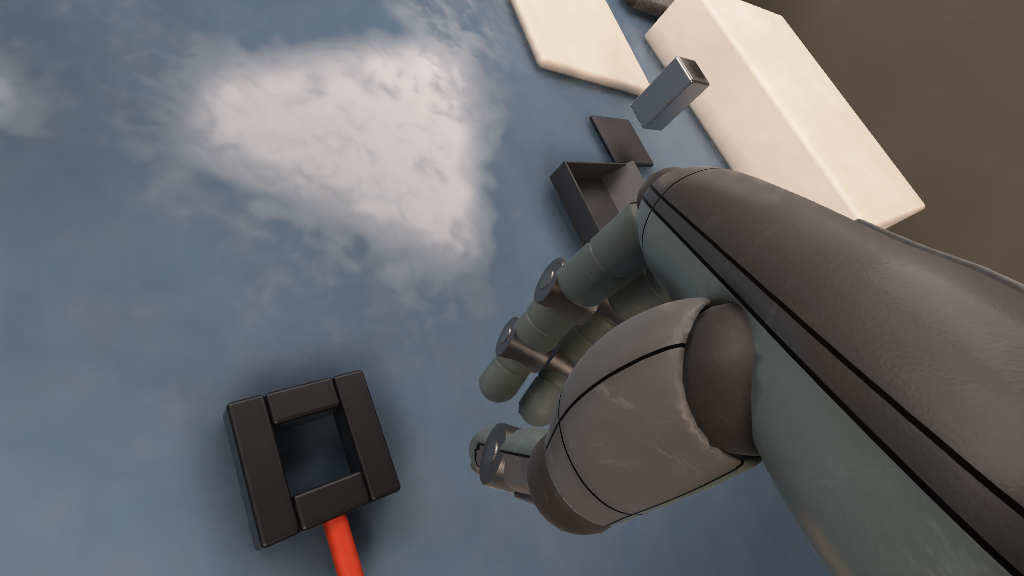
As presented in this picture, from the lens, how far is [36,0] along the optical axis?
15.86 inches

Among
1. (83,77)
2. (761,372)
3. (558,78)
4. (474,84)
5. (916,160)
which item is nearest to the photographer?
(761,372)

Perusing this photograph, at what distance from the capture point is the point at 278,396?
334 millimetres

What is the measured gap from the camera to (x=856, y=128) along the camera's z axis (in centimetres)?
106.7

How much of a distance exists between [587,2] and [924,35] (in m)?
1.028

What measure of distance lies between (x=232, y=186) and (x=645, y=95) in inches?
21.13

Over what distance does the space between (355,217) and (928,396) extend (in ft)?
1.500

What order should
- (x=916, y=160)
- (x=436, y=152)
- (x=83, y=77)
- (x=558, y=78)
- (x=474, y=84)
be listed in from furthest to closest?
(x=916, y=160), (x=558, y=78), (x=474, y=84), (x=436, y=152), (x=83, y=77)

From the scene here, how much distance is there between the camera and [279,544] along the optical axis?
32.0 centimetres

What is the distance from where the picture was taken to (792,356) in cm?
7.1

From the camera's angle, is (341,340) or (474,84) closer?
(341,340)

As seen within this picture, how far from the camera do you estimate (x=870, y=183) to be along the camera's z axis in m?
0.928

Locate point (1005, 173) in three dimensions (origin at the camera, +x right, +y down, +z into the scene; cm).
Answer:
(120.5, -28.0, 124.1)

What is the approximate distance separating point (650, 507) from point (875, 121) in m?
1.733

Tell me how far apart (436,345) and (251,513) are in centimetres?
18.9

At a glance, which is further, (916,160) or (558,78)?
(916,160)

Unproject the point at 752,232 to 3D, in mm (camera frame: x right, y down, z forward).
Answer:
(43, -10, 92)

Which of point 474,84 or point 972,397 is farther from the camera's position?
point 474,84

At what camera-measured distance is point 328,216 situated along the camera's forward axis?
45.1 centimetres

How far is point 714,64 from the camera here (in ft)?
3.058

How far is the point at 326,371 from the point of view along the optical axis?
38.6cm

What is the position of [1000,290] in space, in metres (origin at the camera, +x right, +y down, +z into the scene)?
(0.063, 0.000, 0.066)

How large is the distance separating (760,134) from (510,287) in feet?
2.088
